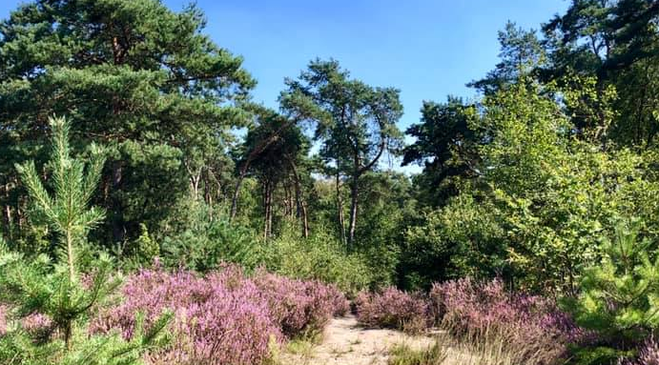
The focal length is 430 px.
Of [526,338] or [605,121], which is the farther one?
[605,121]

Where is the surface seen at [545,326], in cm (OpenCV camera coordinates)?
(260, 176, 559)

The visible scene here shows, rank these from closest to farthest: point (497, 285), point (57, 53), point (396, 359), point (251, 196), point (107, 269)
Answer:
point (107, 269) → point (396, 359) → point (497, 285) → point (57, 53) → point (251, 196)

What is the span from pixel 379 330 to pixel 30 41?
44.7 ft

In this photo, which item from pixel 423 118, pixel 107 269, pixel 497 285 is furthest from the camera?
pixel 423 118

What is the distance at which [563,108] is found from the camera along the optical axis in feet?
40.4

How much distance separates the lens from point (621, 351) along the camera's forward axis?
4399mm

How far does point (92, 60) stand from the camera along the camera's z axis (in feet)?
50.0

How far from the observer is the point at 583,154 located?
25.4 ft

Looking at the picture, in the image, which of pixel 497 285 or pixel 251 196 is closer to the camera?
pixel 497 285

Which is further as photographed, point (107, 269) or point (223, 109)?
point (223, 109)

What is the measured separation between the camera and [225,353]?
3729 millimetres

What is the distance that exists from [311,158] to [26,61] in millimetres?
23117

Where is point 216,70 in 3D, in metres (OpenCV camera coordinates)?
(-4.29, -4.22, 15.85)

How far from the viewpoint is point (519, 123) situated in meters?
8.94

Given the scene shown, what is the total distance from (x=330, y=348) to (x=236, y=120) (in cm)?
1132

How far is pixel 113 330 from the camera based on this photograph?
2291 millimetres

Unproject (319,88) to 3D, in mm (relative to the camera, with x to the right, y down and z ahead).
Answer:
(-750, -5863, 27007)

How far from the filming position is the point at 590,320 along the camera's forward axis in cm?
449

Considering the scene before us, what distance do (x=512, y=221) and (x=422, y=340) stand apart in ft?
7.57

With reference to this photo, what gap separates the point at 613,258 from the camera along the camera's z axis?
16.5 feet

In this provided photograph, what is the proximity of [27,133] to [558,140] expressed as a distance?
1845 centimetres

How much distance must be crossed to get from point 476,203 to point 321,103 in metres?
16.4
